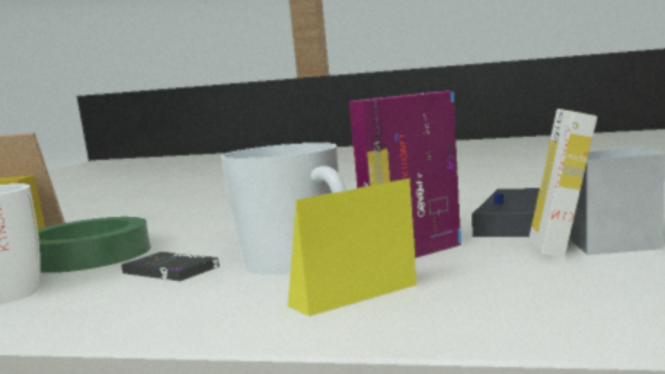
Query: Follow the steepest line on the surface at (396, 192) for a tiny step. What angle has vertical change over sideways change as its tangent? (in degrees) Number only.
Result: 90
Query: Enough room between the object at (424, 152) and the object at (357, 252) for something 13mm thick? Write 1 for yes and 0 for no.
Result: 1
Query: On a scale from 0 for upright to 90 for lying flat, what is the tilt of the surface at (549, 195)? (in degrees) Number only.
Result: 12
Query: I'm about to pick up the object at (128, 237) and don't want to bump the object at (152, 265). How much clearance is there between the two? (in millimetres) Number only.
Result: 34
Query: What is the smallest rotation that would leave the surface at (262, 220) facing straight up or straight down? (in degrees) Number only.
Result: 86
